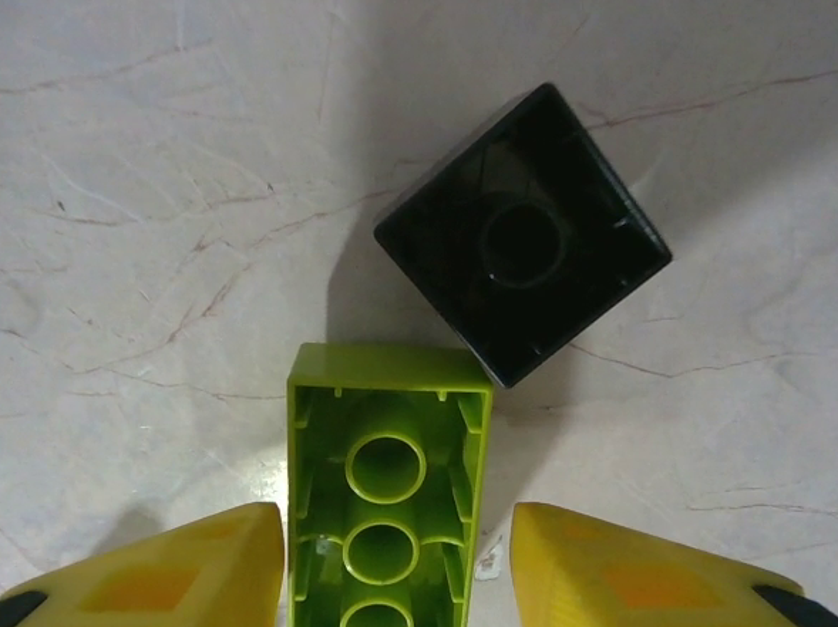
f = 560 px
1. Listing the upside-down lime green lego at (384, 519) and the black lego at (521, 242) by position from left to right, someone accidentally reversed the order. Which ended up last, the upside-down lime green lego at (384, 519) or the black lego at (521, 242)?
The upside-down lime green lego.
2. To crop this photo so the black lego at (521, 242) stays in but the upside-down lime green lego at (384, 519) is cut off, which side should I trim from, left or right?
Left.
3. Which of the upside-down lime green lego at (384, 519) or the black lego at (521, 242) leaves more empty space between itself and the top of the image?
The upside-down lime green lego.
